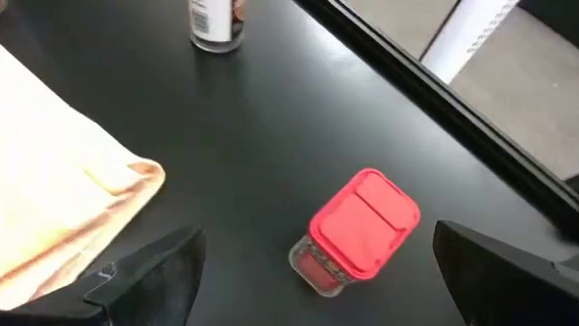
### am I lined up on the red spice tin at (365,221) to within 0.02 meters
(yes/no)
No

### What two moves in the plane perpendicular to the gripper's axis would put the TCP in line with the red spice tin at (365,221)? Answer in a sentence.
The sideways and vertical offset from the gripper's axis to the red spice tin at (365,221) is 3.1 centimeters right and 3.7 centimeters down.

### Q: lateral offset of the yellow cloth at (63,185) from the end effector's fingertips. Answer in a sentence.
The left-right offset of the yellow cloth at (63,185) with respect to the end effector is 16.7 centimeters left.

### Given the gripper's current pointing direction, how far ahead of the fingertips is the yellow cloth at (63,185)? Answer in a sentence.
Looking down the gripper's axis, the fingertips are behind the yellow cloth at (63,185) by 11.2 centimeters.

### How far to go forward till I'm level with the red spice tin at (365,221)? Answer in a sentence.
Along the tool axis, the red spice tin at (365,221) sits beyond the tool tip by 8.3 centimeters.

